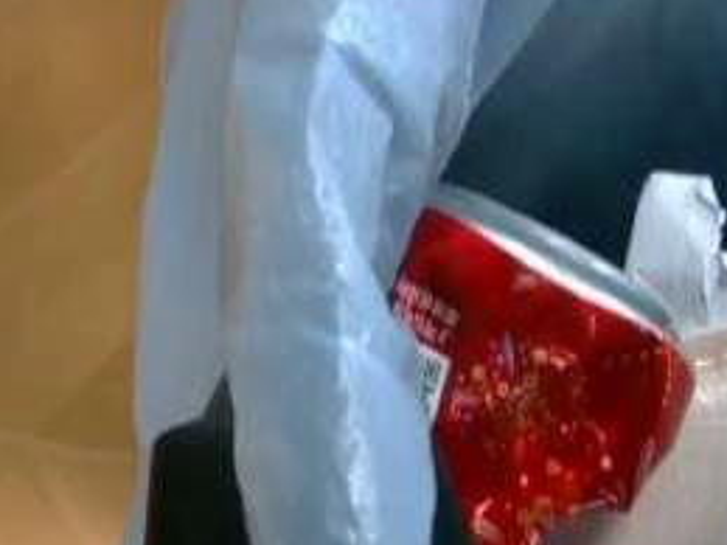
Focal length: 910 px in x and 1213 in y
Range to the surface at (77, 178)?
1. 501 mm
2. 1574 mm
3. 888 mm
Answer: 3. 888 mm
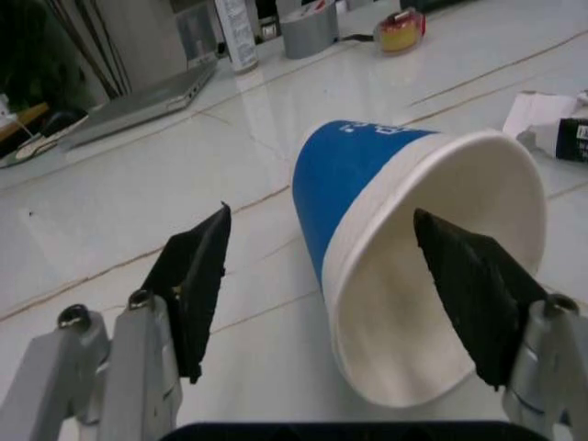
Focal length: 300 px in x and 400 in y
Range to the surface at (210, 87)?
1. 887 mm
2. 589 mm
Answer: 2. 589 mm
